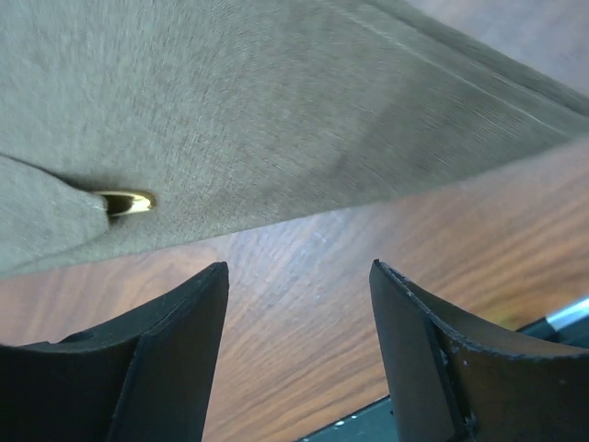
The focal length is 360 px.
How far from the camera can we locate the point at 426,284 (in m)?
0.22

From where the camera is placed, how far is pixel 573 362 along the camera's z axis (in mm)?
43

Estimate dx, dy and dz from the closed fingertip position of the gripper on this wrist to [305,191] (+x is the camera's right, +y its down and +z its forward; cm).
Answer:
(0.3, -3.8, 5.7)

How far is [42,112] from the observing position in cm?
22.0

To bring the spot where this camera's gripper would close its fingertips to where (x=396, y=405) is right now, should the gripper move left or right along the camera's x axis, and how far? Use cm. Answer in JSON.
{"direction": "right", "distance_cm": 3.0}

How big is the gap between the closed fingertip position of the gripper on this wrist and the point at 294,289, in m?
0.09

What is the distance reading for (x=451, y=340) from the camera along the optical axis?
2.77 inches

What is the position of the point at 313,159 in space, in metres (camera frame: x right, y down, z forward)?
(0.006, -0.036, 0.196)

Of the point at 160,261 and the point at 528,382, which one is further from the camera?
the point at 160,261

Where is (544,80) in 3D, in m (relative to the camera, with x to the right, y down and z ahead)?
(0.106, -0.064, 0.157)

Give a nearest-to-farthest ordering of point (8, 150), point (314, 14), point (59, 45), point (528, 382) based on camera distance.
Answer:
point (528, 382) → point (314, 14) → point (59, 45) → point (8, 150)

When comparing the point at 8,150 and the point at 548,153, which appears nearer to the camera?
the point at 548,153

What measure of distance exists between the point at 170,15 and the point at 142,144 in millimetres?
73

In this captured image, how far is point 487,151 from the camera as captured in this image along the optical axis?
0.17 m

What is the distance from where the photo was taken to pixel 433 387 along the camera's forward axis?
0.256 feet

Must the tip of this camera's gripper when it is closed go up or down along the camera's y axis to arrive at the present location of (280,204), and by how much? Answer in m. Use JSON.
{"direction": "up", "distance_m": 0.031}

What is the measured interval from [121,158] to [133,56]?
0.06 metres

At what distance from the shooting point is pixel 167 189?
22.6 cm

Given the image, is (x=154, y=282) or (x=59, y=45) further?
(x=154, y=282)

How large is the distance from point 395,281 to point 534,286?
133 mm

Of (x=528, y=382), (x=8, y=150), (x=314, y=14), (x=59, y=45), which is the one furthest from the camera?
(x=8, y=150)

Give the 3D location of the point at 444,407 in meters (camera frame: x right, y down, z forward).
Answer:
(0.029, 0.036, 0.072)

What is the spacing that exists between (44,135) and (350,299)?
22.1 centimetres

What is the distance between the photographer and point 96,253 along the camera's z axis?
0.857 ft

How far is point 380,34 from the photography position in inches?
6.38

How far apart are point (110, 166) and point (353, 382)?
8.90 inches

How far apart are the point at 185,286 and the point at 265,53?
0.403 feet
